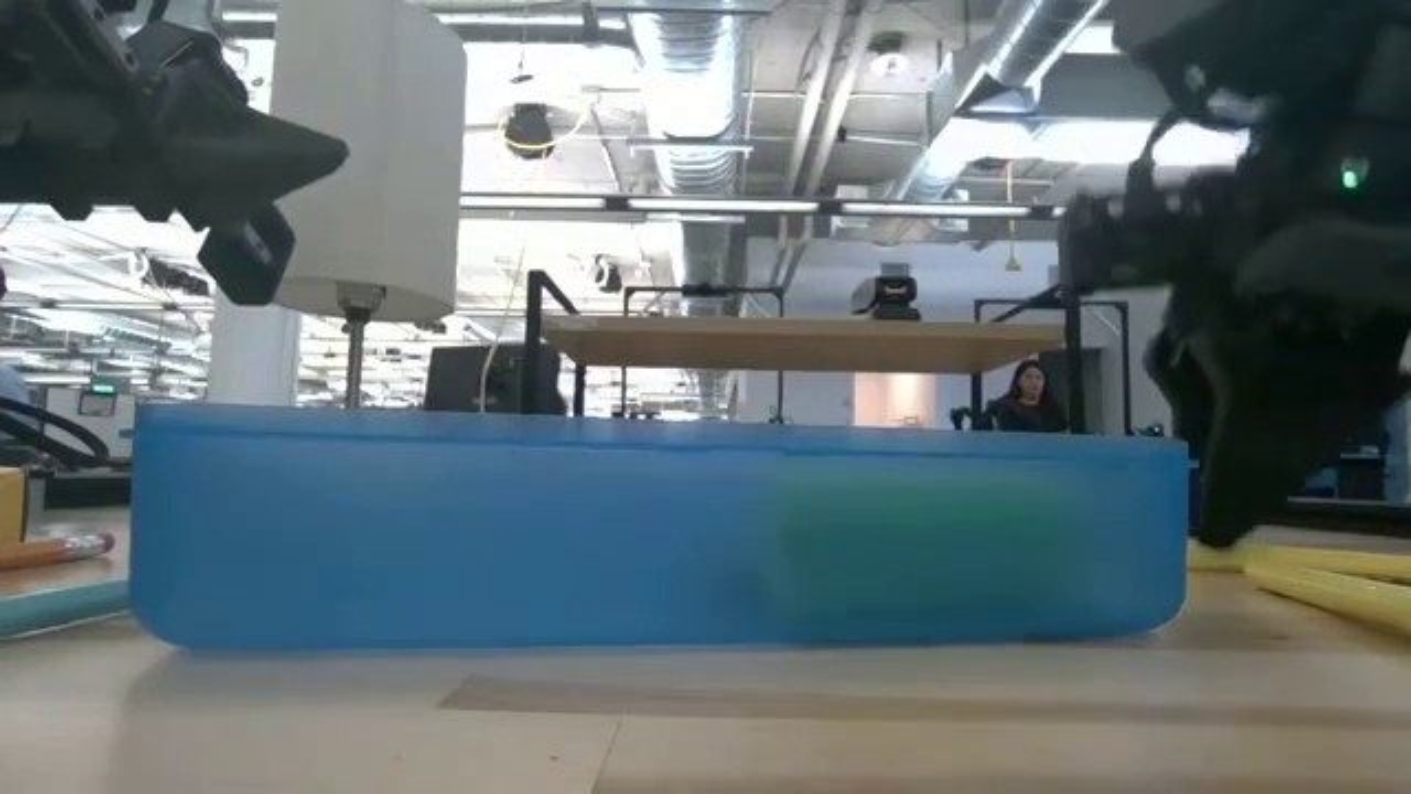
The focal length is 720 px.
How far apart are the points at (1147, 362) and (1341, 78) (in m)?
0.136
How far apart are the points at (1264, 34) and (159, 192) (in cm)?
48.7
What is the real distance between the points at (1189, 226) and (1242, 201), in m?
0.018
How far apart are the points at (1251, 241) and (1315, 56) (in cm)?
8.6
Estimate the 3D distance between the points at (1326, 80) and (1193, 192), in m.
0.059
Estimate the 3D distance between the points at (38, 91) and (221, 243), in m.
0.101
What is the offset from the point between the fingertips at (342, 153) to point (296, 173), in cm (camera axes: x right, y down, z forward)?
-2.1, 1.2, -0.6
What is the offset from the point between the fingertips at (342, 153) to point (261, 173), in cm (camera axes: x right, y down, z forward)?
-4.0, 1.2, -0.4
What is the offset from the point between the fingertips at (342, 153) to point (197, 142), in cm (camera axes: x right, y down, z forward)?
-5.5, 0.5, -3.1
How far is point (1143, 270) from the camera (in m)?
0.288
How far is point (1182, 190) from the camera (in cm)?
25.5
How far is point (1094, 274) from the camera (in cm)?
29.5
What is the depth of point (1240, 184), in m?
0.263
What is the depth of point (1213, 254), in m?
0.261
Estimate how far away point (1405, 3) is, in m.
0.246
